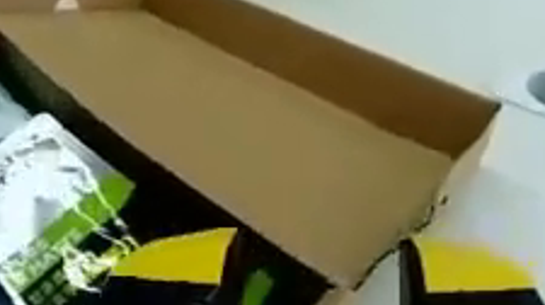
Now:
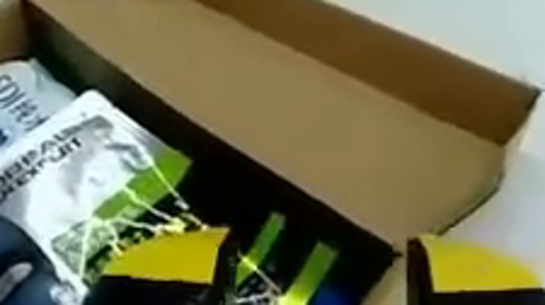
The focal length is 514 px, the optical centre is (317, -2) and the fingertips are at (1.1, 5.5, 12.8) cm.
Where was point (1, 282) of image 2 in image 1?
out of view
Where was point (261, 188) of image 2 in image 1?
[198, 212]
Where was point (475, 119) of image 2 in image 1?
[434, 134]
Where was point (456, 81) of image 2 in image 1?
[415, 95]
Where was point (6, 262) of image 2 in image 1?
out of view
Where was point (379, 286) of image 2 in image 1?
out of view
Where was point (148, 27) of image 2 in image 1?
[108, 45]
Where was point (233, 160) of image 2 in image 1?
[171, 185]
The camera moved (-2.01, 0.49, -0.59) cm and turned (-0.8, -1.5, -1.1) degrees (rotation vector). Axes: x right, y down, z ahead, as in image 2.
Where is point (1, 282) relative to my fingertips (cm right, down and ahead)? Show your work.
Same point in image 1: out of view, so can't triangulate
Estimated depth ≈ 15.2 cm
Right of the camera ≈ -12.5 cm
Down from the camera ≈ 11.2 cm
From the fingertips = (right, down, depth) - fingertips = (-12.5, 11.2, 15.2) - (1.1, 5.5, 12.8) = (-13.6, 5.7, 2.4) cm
Would closing now pinch that exact spot? no
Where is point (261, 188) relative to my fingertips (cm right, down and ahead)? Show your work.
Same point in image 1: (198, 212)
Lens distortion: too large to triangulate
Estimated depth ≈ 19.1 cm
Right of the camera ≈ -2.2 cm
Down from the camera ≈ 7.4 cm
From the fingertips = (right, down, depth) - fingertips = (-2.2, 7.4, 19.1) - (1.1, 5.5, 12.8) = (-3.3, 1.9, 6.3) cm
Would closing now pinch that exact spot? no
